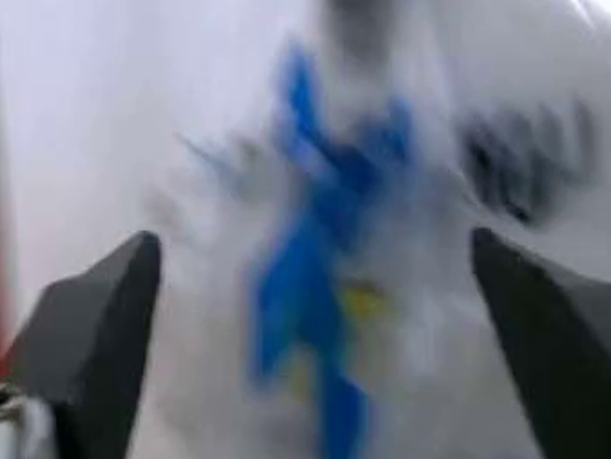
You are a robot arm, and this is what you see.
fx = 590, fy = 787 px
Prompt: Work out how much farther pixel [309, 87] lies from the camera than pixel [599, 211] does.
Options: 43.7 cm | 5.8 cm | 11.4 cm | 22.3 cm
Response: 11.4 cm

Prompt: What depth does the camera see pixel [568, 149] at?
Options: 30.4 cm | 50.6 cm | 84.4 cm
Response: 30.4 cm

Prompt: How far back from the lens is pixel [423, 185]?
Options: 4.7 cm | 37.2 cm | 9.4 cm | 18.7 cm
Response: 37.2 cm

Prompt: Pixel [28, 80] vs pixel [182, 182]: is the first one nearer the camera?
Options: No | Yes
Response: No

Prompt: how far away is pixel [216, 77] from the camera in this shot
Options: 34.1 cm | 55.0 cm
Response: 55.0 cm

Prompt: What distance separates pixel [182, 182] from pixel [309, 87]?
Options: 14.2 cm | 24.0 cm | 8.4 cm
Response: 24.0 cm

